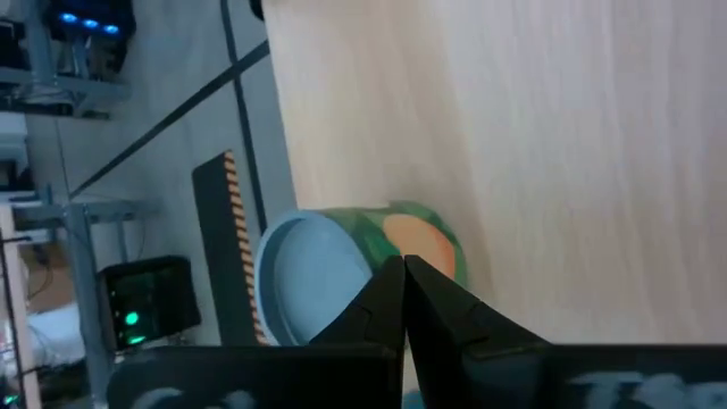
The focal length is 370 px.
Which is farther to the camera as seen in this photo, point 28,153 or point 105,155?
point 28,153

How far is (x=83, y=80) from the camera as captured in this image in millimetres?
2589

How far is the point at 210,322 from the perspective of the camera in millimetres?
2250

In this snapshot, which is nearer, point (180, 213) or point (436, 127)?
point (436, 127)

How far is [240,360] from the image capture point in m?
0.035

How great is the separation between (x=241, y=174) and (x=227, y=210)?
9.42 inches

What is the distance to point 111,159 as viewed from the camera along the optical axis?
3098mm

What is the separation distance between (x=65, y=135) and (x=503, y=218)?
16.692 feet

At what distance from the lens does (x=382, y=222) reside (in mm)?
128

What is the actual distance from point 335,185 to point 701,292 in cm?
14.5

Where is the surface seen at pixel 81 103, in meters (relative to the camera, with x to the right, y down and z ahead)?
(-2.190, -0.803, 2.788)

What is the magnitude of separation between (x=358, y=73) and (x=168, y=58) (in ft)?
8.713

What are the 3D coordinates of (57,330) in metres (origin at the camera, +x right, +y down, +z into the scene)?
(-1.919, 0.752, 2.255)

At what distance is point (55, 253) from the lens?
2417 mm

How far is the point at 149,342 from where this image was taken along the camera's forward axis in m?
2.149

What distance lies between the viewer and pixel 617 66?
11.3cm
